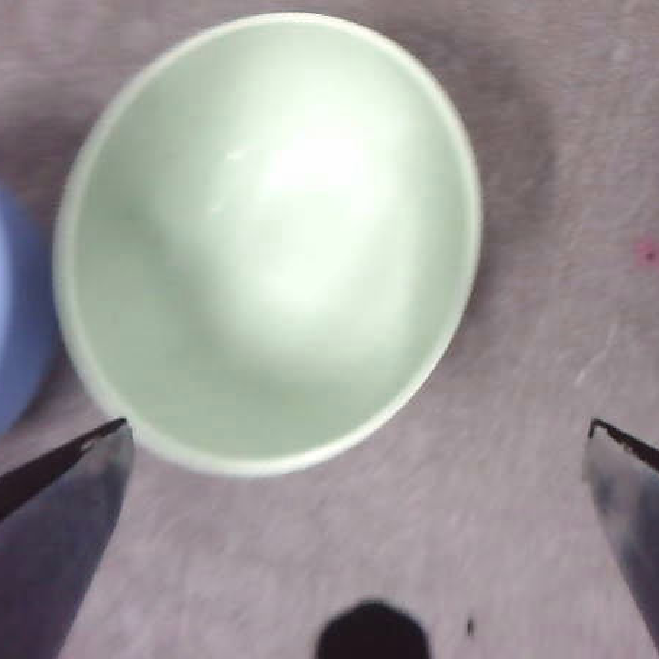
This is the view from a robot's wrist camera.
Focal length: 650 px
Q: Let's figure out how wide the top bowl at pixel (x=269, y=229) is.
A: 14.0 centimeters.
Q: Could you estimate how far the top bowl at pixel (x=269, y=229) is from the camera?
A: 24.8 centimeters.
